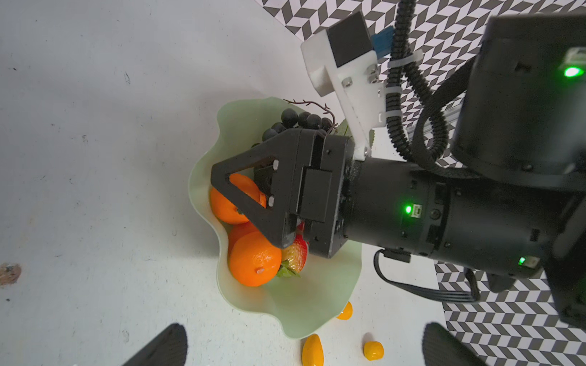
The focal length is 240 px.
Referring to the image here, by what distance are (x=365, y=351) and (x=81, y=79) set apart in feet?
1.465

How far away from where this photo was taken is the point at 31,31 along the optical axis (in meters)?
0.177

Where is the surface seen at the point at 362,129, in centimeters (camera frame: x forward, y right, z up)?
(16.9, 4.8, 3.4)

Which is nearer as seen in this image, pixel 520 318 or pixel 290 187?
pixel 290 187

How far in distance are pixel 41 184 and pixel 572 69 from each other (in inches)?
11.23

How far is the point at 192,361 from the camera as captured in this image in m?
0.196

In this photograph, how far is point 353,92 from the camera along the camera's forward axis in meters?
0.168

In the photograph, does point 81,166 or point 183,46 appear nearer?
point 81,166

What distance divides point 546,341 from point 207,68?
0.892 metres

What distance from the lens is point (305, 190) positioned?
144 millimetres

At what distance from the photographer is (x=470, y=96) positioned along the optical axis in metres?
0.119

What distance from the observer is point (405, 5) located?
14.1cm

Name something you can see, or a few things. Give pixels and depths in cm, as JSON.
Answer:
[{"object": "pale green fruit bowl", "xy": [316, 298], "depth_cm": 25.8}, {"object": "strawberry", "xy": [296, 255], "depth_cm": 25.9}]

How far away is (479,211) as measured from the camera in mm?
131

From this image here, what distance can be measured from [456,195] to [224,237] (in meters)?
0.160

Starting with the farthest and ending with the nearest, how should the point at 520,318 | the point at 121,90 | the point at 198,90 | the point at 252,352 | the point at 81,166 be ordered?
the point at 520,318 > the point at 198,90 > the point at 252,352 > the point at 121,90 > the point at 81,166

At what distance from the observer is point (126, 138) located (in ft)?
0.662

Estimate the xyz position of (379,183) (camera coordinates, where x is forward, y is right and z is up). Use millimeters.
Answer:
(150, 54, -1)
